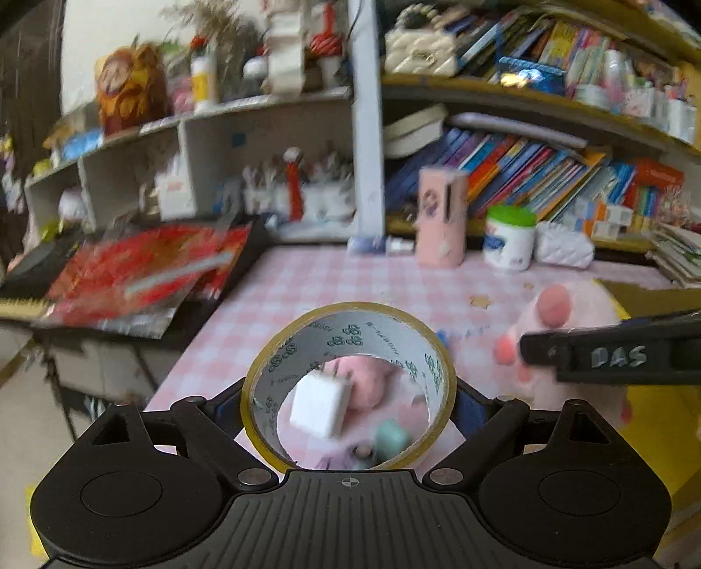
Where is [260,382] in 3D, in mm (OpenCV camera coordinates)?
(-36, 32, 123)

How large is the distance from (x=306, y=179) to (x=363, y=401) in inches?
24.30

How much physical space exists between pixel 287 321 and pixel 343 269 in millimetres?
162

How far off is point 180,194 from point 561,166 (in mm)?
883

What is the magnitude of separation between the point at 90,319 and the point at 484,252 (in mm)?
642

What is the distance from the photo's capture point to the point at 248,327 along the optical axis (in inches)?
16.49

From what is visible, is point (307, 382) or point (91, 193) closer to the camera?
point (307, 382)

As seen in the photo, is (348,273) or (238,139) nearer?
(348,273)

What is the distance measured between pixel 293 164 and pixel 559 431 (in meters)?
0.582

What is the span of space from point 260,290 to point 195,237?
0.180 meters

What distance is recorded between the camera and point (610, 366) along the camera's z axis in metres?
0.081

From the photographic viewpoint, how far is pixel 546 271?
0.524 m

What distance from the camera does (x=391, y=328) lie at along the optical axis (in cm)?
14.0

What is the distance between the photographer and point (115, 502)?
0.137 ft

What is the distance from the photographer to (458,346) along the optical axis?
0.370 m

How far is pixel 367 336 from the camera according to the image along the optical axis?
0.491 ft

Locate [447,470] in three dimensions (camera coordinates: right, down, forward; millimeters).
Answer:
(21, 36, 62)

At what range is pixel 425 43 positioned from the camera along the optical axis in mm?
422

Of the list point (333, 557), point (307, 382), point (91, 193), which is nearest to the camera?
point (333, 557)

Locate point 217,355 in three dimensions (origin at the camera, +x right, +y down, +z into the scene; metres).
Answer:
(-0.163, 0.064, 0.371)

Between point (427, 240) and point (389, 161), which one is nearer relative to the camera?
point (427, 240)

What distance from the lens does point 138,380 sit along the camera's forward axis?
3.318ft

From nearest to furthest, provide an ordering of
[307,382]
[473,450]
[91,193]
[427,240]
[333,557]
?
[333,557] → [473,450] → [307,382] → [427,240] → [91,193]
